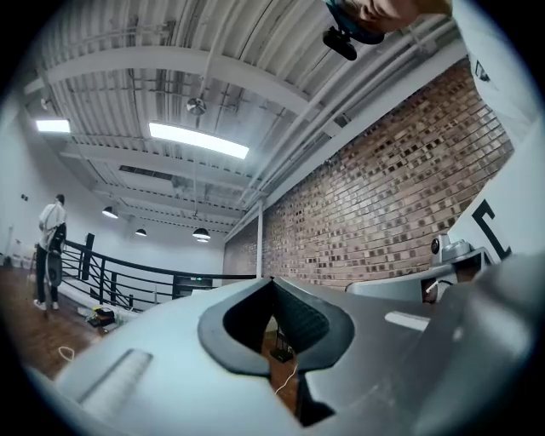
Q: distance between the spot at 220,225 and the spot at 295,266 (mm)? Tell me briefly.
The 3D distance between the spot at 220,225 and the spot at 295,266 comes to 4148 millimeters.

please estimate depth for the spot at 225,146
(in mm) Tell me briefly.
The distance from the camera to the spot at 225,146 is 1307 millimeters.

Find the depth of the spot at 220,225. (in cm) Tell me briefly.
From where the picture was taken, the spot at 220,225 is about 503.2 centimeters away.

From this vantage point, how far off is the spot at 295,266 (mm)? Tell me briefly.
Measured from the camera, the spot at 295,266 is 1679 millimeters away.

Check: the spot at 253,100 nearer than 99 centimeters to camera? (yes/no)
No.

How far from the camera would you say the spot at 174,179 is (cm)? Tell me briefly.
From the viewpoint of this photo, the spot at 174,179 is 235.6 centimeters away.

